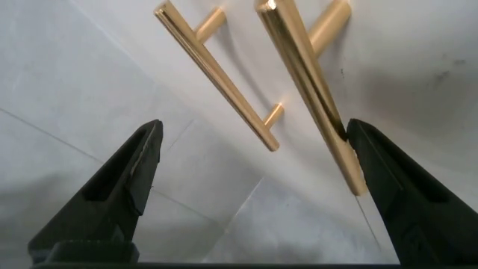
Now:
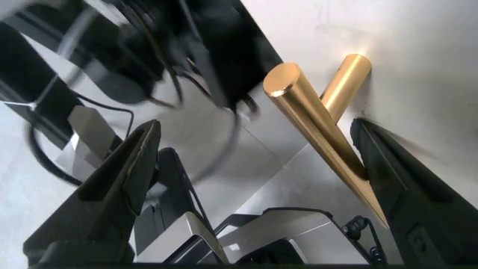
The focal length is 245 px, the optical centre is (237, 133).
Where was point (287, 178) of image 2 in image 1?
[228, 244]
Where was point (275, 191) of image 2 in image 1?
[219, 258]
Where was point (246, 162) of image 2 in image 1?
[179, 241]
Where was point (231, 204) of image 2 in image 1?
out of view
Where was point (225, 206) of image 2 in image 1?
out of view
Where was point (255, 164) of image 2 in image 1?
[189, 240]
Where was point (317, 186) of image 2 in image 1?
[257, 246]
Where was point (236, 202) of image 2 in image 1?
out of view
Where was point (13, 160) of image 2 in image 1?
out of view
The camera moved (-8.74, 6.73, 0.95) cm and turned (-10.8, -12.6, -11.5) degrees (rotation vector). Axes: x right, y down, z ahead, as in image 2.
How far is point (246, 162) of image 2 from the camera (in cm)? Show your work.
In image 1: (179, 241)
Lens distortion: small
Without the rotation = (179, 241) rotated by (10.8, 12.6, 11.5) degrees = (221, 180)
Shift in x = 221 - 246 = -25 px
Pixels from centre = 221 - 237 = -16 px
Depth = (focal length * move right - pixels from centre * move ahead) / shift = (245 * (-8.74) - (-16) * 0.95) / (-25) = (-2141.3 - (-15.2)) / (-25) = -2126.1 / (-25) = 85.0 cm
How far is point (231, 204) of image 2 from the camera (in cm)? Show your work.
In image 1: out of view, so can't triangulate
Depth by eye: about 97.8 cm
